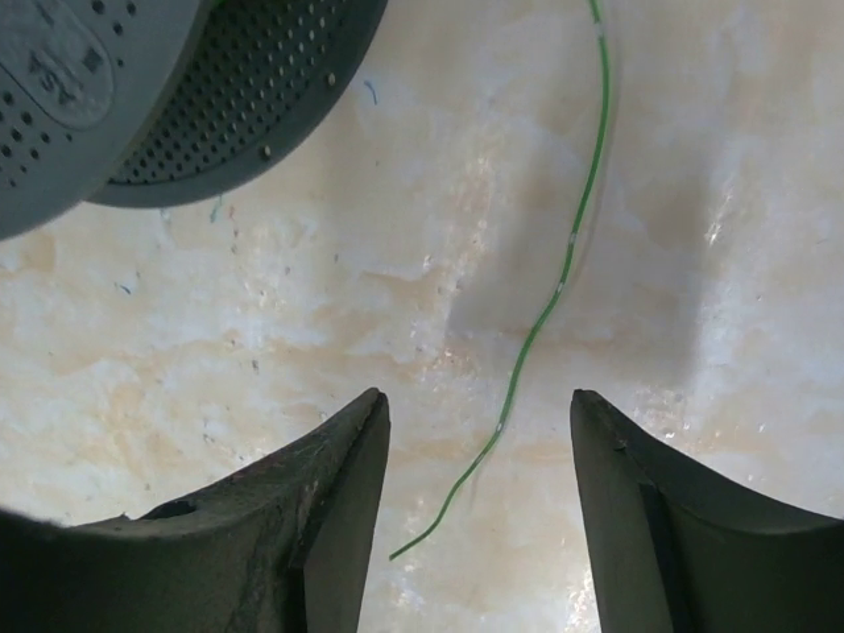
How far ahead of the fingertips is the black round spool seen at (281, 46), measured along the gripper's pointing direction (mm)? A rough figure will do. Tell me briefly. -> 77 mm.
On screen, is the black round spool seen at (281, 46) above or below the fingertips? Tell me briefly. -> The black round spool seen at (281, 46) appears above the fingertips in the photo.
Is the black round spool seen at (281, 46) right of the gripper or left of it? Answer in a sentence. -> Pretty sure it's left.
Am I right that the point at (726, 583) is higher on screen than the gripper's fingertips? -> No.
